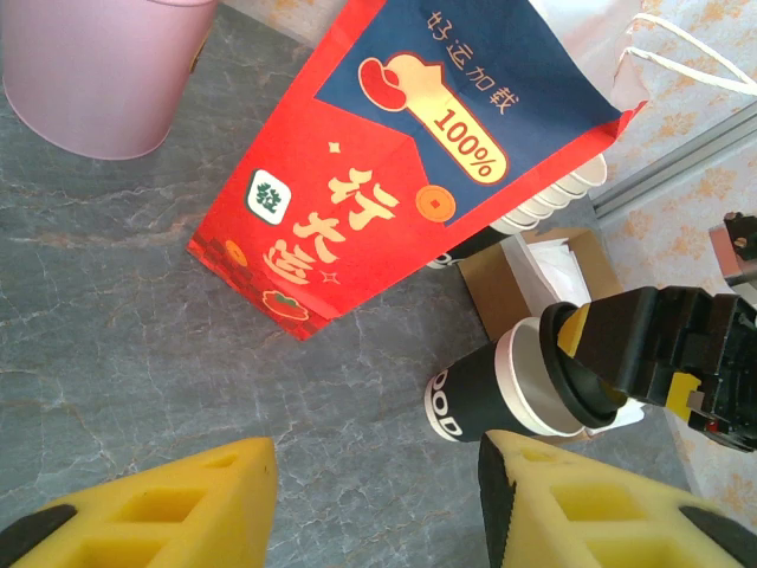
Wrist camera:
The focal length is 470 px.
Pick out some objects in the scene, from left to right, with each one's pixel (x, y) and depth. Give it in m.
1. pink bucket: [107, 79]; 0.272 m
2. red paper bag: [412, 127]; 0.205 m
3. cardboard box: [491, 282]; 0.473 m
4. black paper cup: [492, 234]; 0.420 m
5. black paper cup: [506, 383]; 0.317 m
6. white paper cup stack: [593, 174]; 0.370 m

